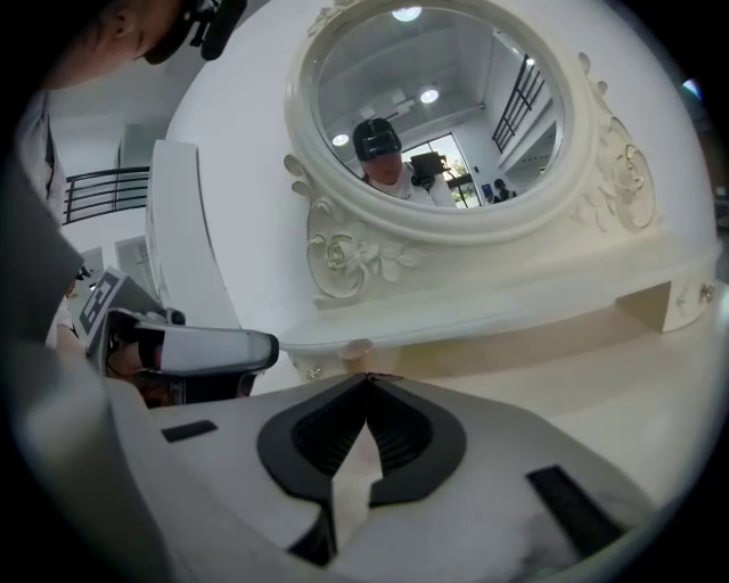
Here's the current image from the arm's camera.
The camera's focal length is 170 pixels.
Please tell me the depth of pixel (406, 223) as seen from the camera.
[a] 355 millimeters
[b] 227 millimeters
[b] 227 millimeters
Measure how much further back pixel (265, 222) is relative to pixel (486, 146).
[a] 151 millimeters
[b] 237 millimeters
[c] 373 millimeters
[d] 586 millimeters
[b] 237 millimeters
Q: distance between pixel (265, 222) and pixel (300, 347)?
[a] 400 millimeters
[b] 701 millimeters
[c] 1226 millimeters
[a] 400 millimeters
Looking at this photo, what's the depth of pixel (300, 347)?
[a] 213 millimeters
[b] 118 millimeters
[a] 213 millimeters
What's the camera depth reading for pixel (375, 195)?
[a] 53 millimeters
[b] 232 millimeters
[c] 86 millimeters
[d] 142 millimeters
[b] 232 millimeters
Tell me the distance from the viewpoint to pixel (400, 349).
[a] 162 millimeters
[b] 87 millimeters
[c] 25 millimeters
[d] 47 millimeters
[a] 162 millimeters
